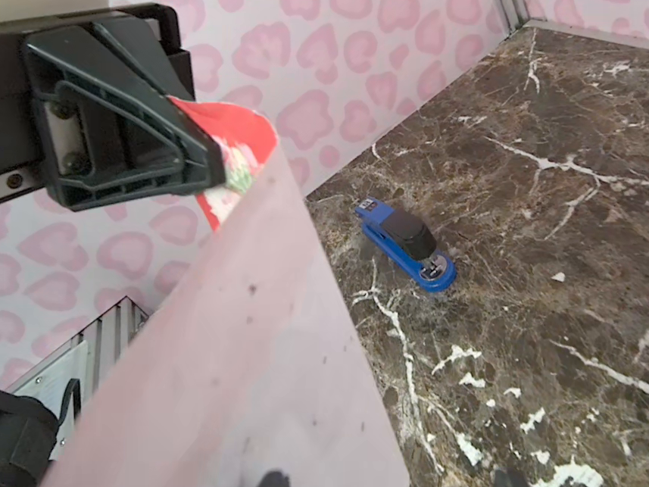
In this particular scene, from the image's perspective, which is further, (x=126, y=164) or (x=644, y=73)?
(x=644, y=73)

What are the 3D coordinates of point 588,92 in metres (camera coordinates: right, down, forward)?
(0.309, -0.165, 0.544)

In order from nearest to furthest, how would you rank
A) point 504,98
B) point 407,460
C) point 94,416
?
point 94,416 → point 407,460 → point 504,98

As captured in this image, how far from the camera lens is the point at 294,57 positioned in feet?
2.355

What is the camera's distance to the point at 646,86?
500 mm

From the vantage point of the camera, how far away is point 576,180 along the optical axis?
18.59 inches

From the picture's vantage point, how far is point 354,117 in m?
0.785

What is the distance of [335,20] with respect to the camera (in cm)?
70.9

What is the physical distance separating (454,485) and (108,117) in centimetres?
31.2

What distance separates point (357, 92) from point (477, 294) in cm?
41.8

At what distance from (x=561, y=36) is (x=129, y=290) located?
0.704m

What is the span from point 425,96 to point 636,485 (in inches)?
24.38

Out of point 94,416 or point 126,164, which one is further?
point 126,164

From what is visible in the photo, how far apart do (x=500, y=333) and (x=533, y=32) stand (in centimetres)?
48.0

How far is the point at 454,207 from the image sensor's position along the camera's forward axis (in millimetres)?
543

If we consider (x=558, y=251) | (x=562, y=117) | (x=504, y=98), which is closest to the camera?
(x=558, y=251)

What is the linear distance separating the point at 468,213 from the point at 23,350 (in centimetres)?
63.5

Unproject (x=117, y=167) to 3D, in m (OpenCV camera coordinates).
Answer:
(-0.080, -0.030, 0.210)

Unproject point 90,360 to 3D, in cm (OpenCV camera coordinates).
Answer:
(-29.5, 13.3, 73.2)

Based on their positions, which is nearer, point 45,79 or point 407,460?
point 45,79

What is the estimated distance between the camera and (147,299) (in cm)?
81.0

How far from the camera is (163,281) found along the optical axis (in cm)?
80.5

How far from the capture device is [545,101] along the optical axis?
57.5 cm
